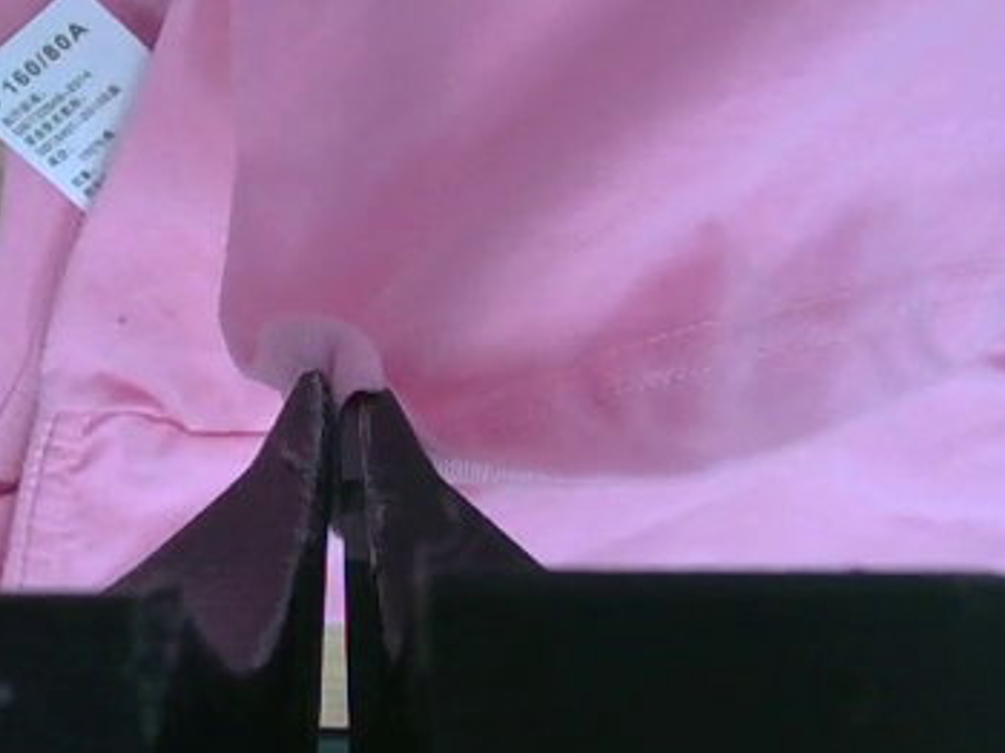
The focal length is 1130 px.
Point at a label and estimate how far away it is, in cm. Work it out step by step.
Pixel: (55, 93)
Edge pixels: (17, 152), (125, 26)
Apparent size = sqrt((125 - 17)**2 + (152 - 26)**2) = 166 px
Actual size ~ 3.0 cm
Depth = focal length * actual size / apparent size = 1130 * 3.0 / 166 = 20.4 cm
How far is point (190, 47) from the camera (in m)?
0.20
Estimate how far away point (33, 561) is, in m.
0.25
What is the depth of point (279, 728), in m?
0.05
